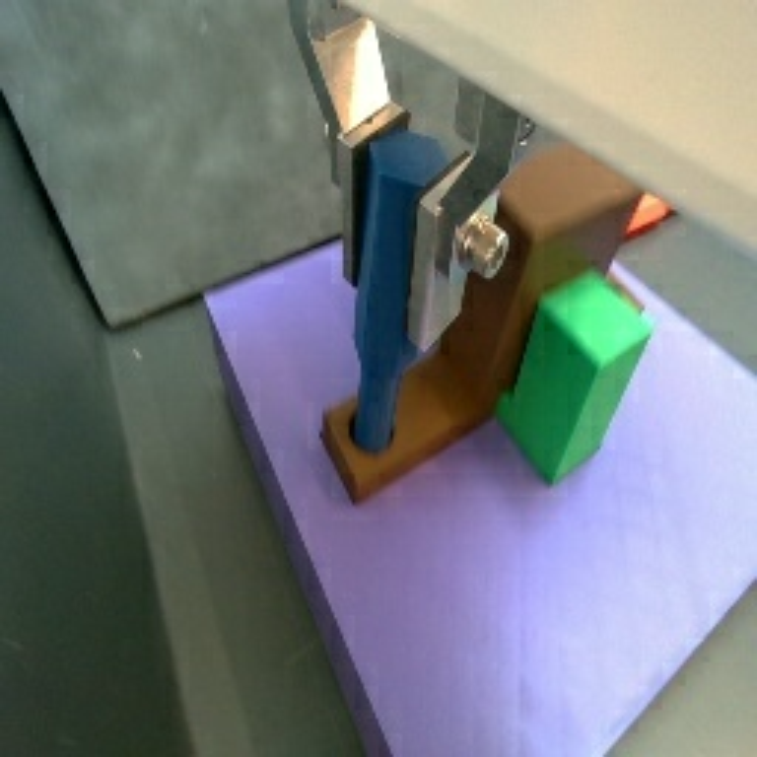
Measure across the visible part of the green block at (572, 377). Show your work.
True size ≈ 3.9 cm
Endpoints: (525, 356), (619, 398)
Apparent size = √((619 − 525)² + (398 − 356)²) = 103 px
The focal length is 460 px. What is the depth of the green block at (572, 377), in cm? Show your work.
Distance = focal length × true size ÷ apparent size = 460 × 3.9 ÷ 103 = 17.4 cm
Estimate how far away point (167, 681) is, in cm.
19.5
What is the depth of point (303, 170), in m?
0.369
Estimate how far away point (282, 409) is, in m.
0.216
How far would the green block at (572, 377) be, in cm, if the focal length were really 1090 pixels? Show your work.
Distance = focal length × true size ÷ apparent size = 1090 × 3.9 ÷ 103 = 41.3 cm
